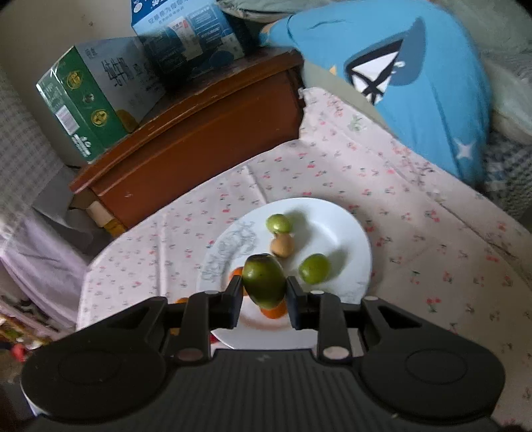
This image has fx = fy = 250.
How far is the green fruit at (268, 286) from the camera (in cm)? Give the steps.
True size ≈ 3.3 cm
Edges: (249, 256), (279, 303)
Size in pixels = √((279 − 249)² + (303 − 256)²) = 56 px
Depth = focal length × true size / size in pixels = 250 × 3.3 / 56 = 14.7 cm
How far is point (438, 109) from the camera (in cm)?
14.5
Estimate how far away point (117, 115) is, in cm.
32.8
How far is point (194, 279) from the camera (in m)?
0.326
